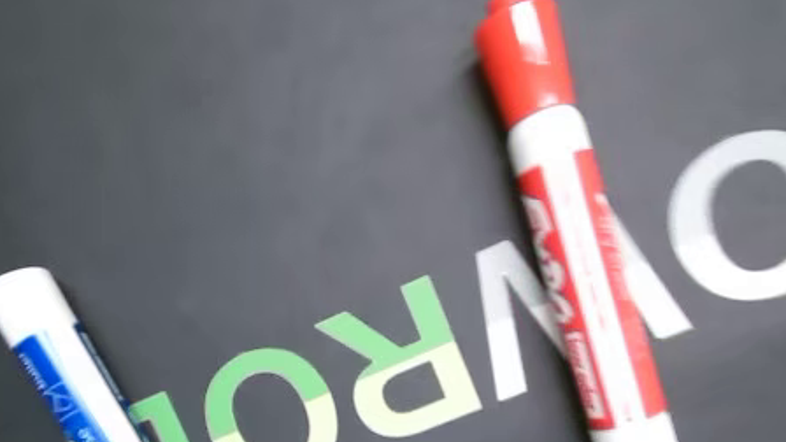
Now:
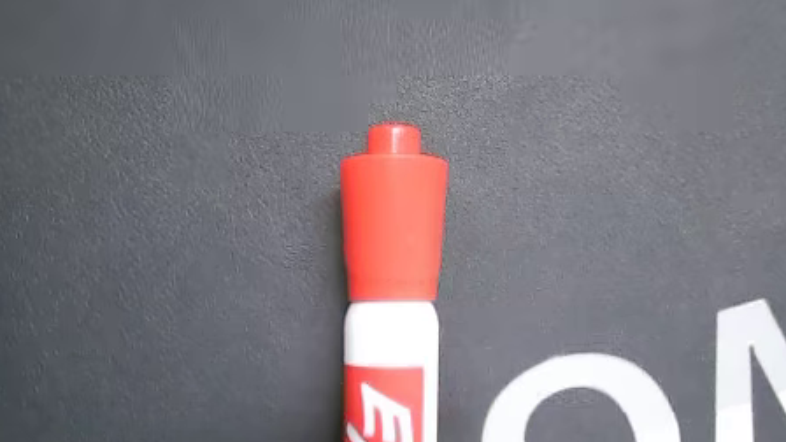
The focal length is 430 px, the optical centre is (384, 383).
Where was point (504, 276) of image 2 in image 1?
[678, 77]
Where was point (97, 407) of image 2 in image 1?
[359, 229]
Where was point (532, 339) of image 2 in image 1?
[706, 125]
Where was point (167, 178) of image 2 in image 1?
[407, 43]
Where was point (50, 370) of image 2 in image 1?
[324, 205]
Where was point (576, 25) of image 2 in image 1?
out of view
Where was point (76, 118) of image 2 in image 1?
[338, 11]
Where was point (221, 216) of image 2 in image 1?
[449, 66]
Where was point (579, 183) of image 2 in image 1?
out of view
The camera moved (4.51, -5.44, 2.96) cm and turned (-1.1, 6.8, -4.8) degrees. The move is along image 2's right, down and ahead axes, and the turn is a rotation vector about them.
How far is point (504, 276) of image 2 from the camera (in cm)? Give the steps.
In image 1: (678, 77)
Lens distortion: small
With the camera's turn undone = (678, 77) rotated by (1.1, -6.8, 4.8) degrees = (634, 110)
Shift in y = 110 - 276 = -166 px
Pixels from centre = 110 - 383 = -273 px
Depth = (focal length * move down - pixels from centre * move ahead) / shift = (430 * (-5.44) - (-273) * 2.96) / (-166) = (-2339.2 - (-808.08)) / (-166) = -1531.12 / (-166) = 9.2 cm
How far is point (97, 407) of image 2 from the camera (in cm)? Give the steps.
In image 1: (359, 229)
Lens distortion: small
With the camera's turn undone = (359, 229) rotated by (1.1, -6.8, 4.8) degrees = (321, 214)
Shift in x = 321 - 97 = 224 px
Pixels from centre = 321 - 384 = -63 px
Depth = (focal length * move right - pixels from centre * move ahead) / shift = (430 * 4.51 - (-63) * 2.96) / 224 = (1939.3 - (-186.48)) / 224 = 2125.78 / 224 = 9.5 cm
